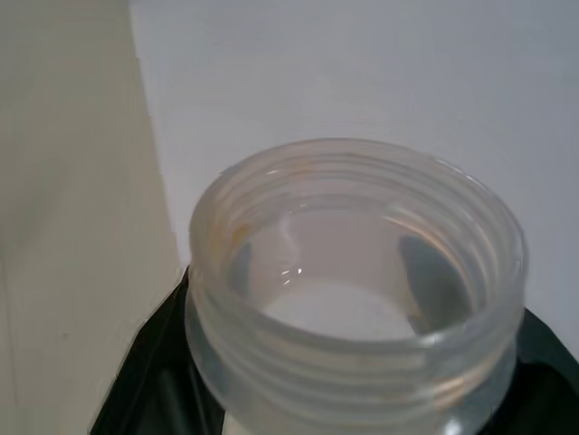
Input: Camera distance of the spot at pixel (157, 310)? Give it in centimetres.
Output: 7.4
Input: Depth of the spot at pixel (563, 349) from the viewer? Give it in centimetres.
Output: 6.7
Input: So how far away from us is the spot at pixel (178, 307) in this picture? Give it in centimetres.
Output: 7.0
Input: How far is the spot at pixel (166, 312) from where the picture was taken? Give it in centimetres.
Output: 7.1
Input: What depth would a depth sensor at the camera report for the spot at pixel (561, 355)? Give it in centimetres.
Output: 6.6
